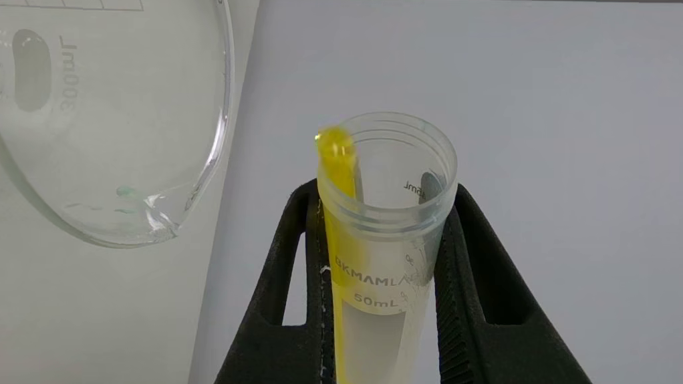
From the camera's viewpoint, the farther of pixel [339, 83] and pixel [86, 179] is pixel [339, 83].
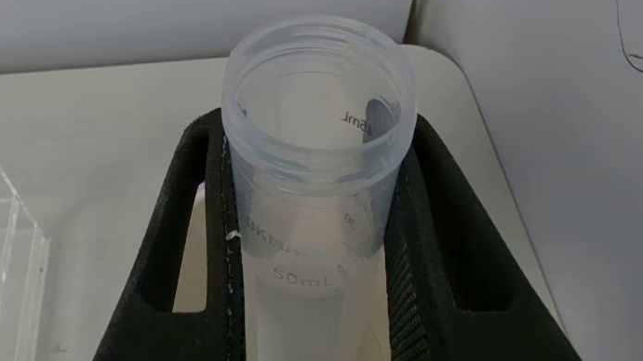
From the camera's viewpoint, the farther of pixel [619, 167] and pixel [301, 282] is pixel [619, 167].
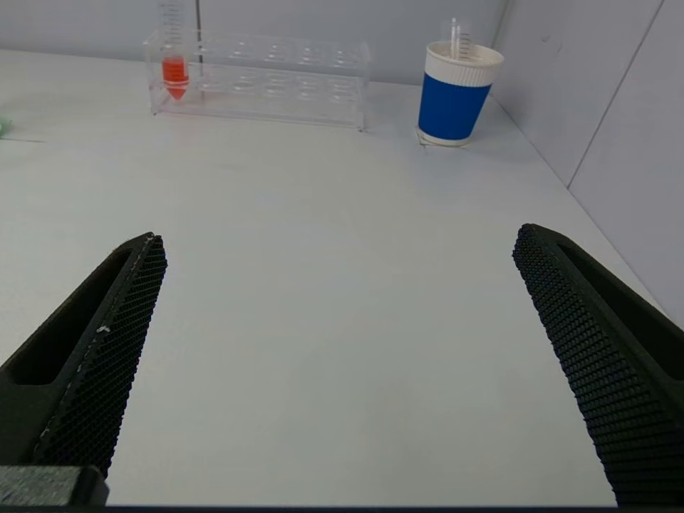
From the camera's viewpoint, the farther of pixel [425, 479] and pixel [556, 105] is pixel [556, 105].
